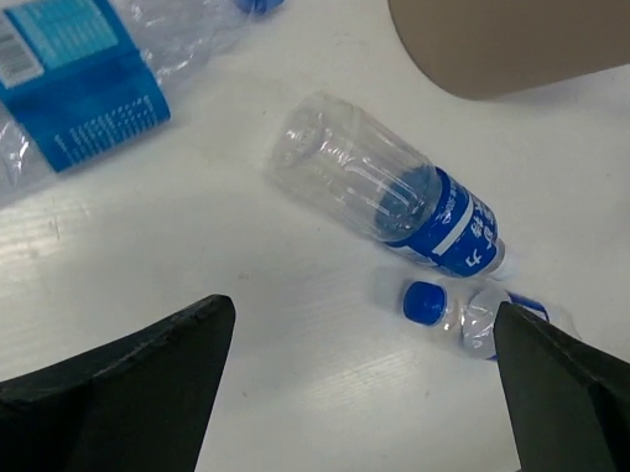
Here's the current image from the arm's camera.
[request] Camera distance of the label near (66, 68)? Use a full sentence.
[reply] The distance between the lens and the label near (66, 68) is 8.6in.
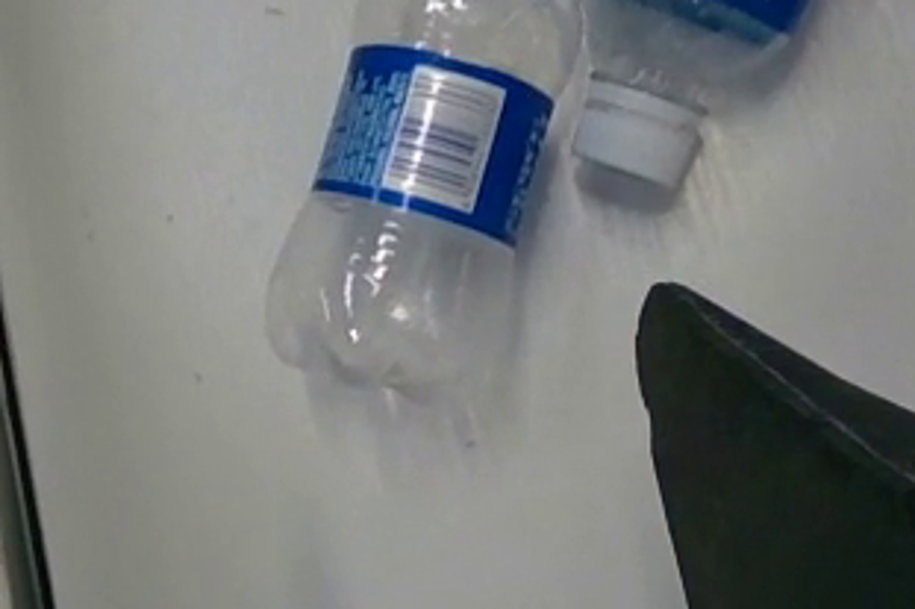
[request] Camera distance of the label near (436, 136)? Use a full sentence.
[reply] The distance between the lens and the label near (436, 136) is 11.4in.
